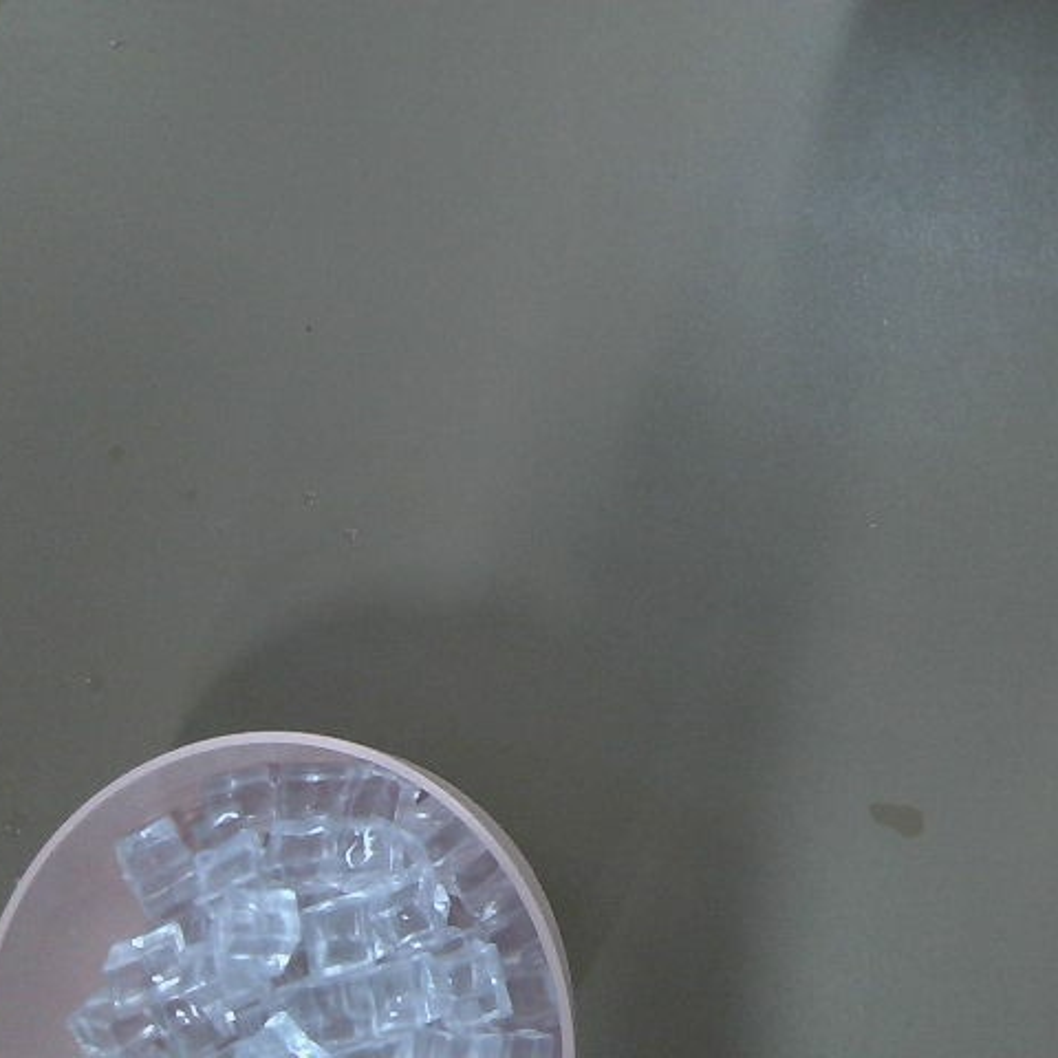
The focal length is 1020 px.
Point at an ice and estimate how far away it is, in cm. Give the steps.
Position in the image: (155, 860)
Edge pixels: (138, 832), (180, 905)
Size in the image = √((180 − 138)² + (905 − 832)²) = 84 px
Actual size ≈ 3.0 cm
Distance from the camera = focal length × actual size / size in the image = 1020 × 3.0 / 84 = 36.4 cm
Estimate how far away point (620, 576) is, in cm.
42.5
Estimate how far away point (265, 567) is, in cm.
44.1
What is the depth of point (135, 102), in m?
0.476
